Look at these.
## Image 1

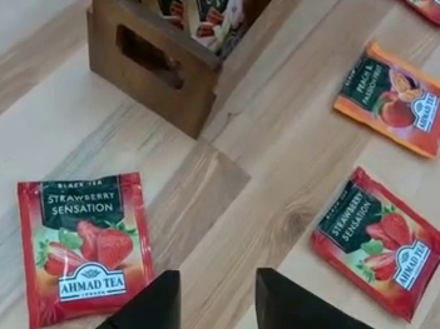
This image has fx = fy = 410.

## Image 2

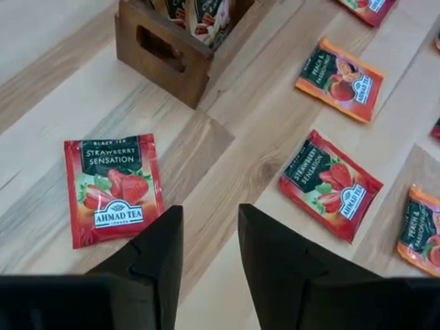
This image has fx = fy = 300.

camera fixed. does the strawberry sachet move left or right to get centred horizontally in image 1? Left
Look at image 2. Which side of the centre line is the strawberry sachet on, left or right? Right
